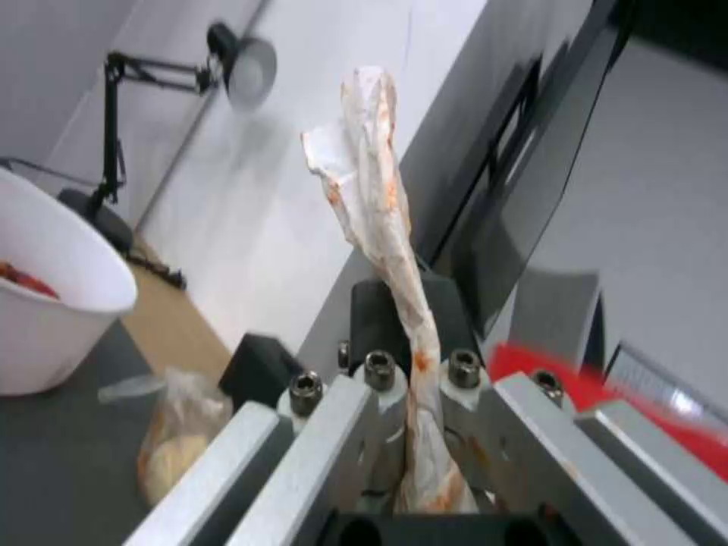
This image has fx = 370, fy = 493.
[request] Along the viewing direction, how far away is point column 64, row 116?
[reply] 43.7 in.
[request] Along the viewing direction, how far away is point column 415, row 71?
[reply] 31.8 in.
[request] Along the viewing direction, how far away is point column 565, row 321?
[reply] 53.8 in.
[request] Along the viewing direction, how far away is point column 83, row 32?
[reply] 41.8 in.
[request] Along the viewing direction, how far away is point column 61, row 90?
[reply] 42.3 in.
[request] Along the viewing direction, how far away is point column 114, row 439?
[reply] 14.0 in.
